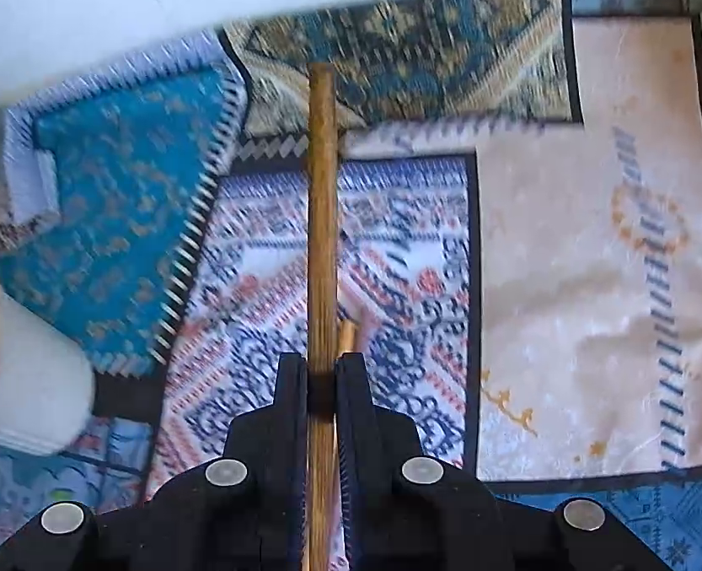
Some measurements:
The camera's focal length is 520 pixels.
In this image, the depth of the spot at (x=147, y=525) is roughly 6.5 cm.
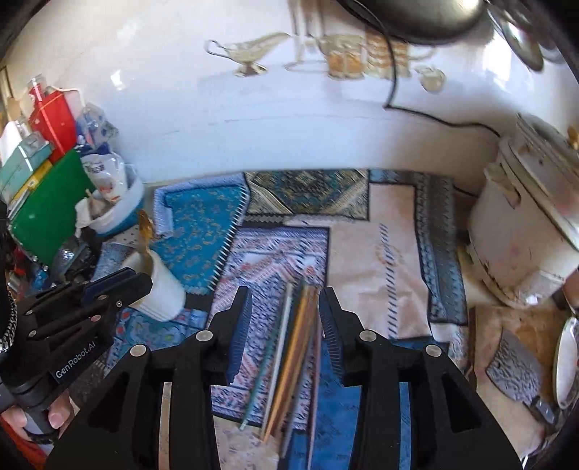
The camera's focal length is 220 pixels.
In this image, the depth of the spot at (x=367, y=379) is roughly 5.6 cm.
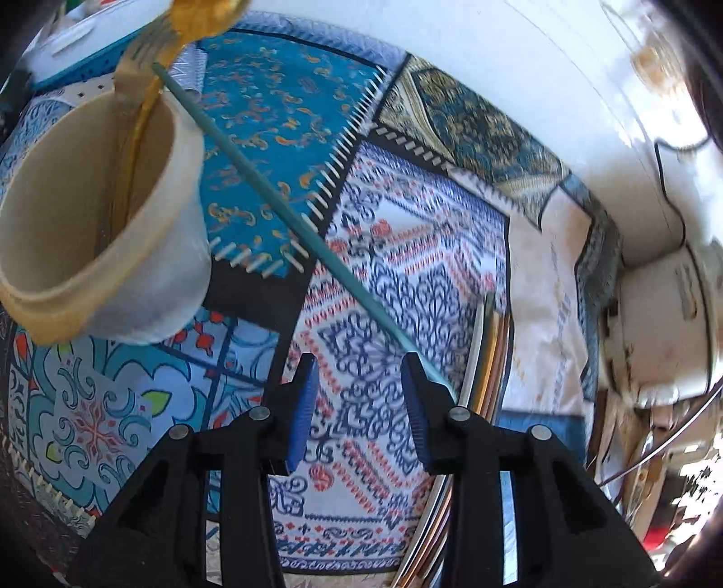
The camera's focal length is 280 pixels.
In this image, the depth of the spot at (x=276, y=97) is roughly 19.1 cm.
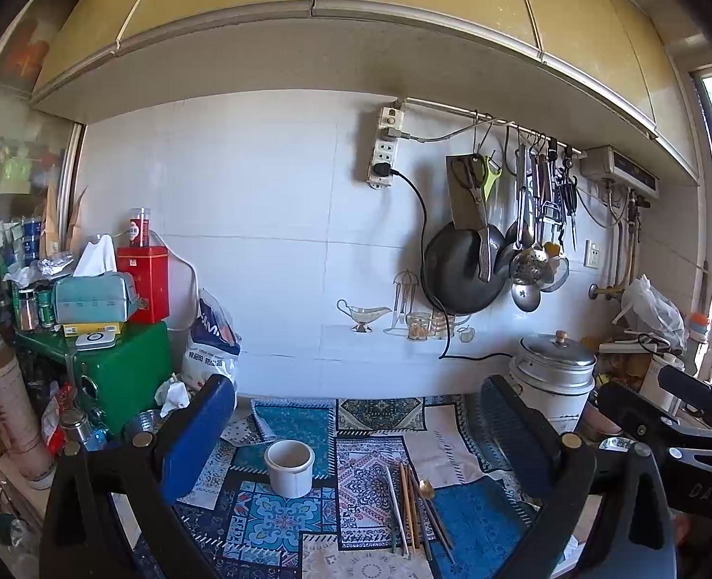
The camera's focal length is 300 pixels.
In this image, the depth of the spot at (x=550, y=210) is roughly 61.0 cm.
